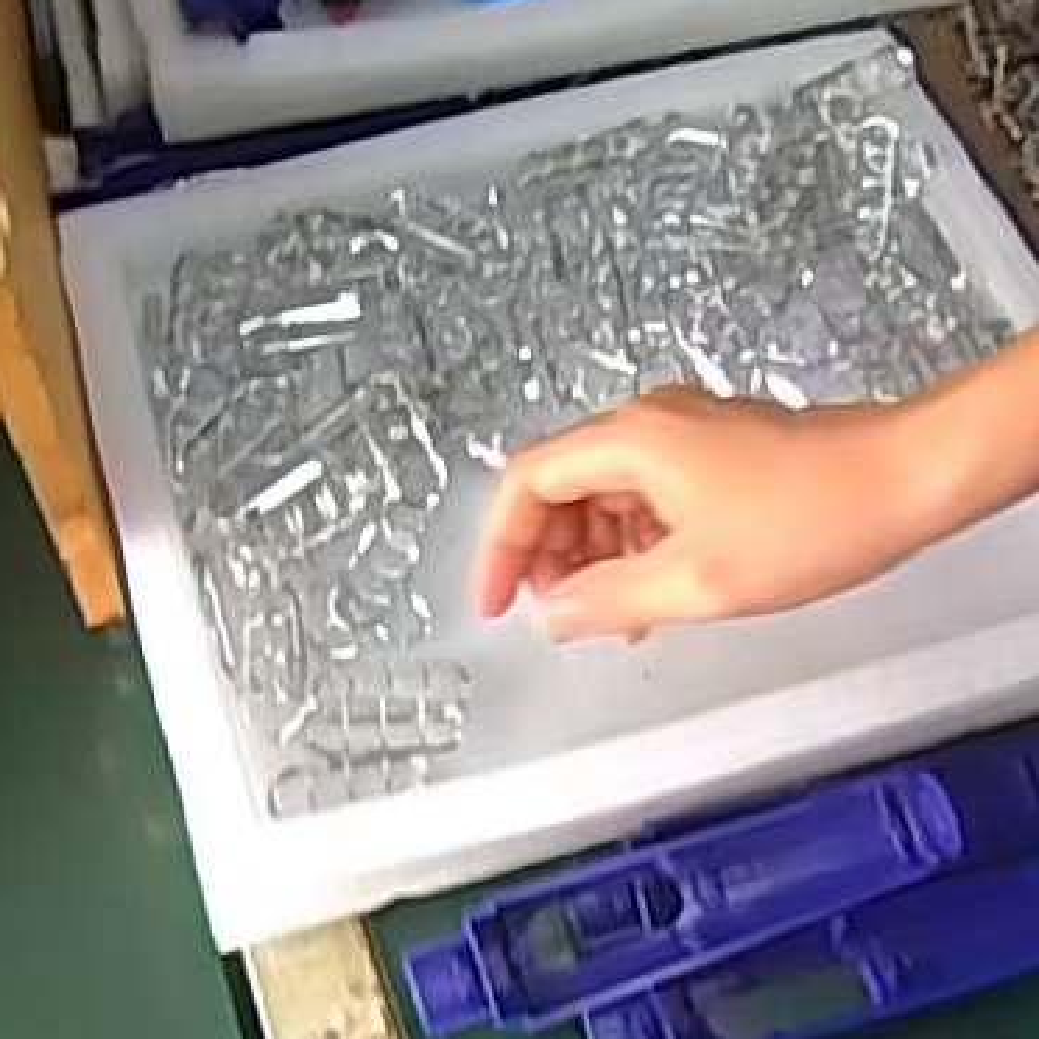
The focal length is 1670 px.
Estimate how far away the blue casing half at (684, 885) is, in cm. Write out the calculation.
Opposite edges: (413, 998), (954, 806)
Actual size ~ 17.9 cm
Size in pixels = sqrt((954 - 413)**2 + (998 - 806)**2) = 574 px
Depth = focal length * actual size / size in pixels = 1670 * 17.9 / 574 = 52.1 cm
